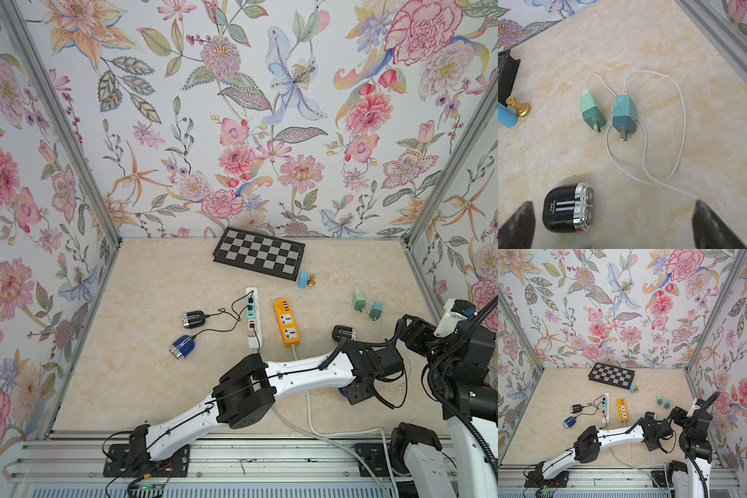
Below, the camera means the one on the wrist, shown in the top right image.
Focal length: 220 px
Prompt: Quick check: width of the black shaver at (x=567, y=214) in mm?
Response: Approx. 71 mm

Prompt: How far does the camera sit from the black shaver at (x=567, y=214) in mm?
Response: Approx. 286 mm

